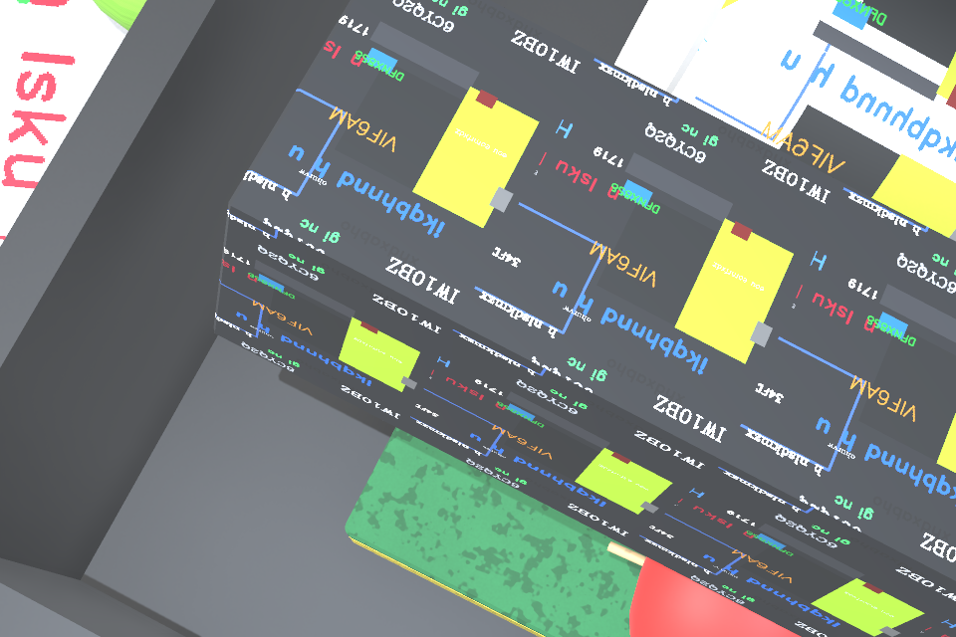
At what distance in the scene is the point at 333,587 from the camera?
1.695 ft

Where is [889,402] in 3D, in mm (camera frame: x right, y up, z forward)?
(77, -16, 332)

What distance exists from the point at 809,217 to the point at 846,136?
0.103 m

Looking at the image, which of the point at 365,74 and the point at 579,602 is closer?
the point at 365,74

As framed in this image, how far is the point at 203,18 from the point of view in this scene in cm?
37.6

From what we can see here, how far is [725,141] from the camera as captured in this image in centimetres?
34.5

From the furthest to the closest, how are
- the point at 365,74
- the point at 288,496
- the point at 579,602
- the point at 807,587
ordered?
the point at 288,496 → the point at 579,602 → the point at 807,587 → the point at 365,74

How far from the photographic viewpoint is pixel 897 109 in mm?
436

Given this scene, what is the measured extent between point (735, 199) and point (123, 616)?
0.677 ft

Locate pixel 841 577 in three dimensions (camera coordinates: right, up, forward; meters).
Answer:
(0.071, -0.051, 0.345)

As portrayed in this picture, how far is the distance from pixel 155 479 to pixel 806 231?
0.819 feet

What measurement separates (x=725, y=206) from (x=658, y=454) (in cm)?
5.0

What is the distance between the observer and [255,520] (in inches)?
20.49

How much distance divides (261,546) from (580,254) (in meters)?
0.220

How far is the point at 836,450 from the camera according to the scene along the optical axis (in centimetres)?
32.6

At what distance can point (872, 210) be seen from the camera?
13.60 inches

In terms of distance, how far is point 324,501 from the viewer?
0.522 metres

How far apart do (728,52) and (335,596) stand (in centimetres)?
19.7

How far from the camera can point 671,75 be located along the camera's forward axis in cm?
44.4

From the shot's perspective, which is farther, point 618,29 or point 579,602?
point 618,29

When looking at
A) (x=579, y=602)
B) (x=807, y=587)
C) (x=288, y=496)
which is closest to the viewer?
(x=807, y=587)

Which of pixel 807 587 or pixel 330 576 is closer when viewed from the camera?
pixel 807 587

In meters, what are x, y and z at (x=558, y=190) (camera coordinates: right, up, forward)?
(0.015, 0.024, 0.335)
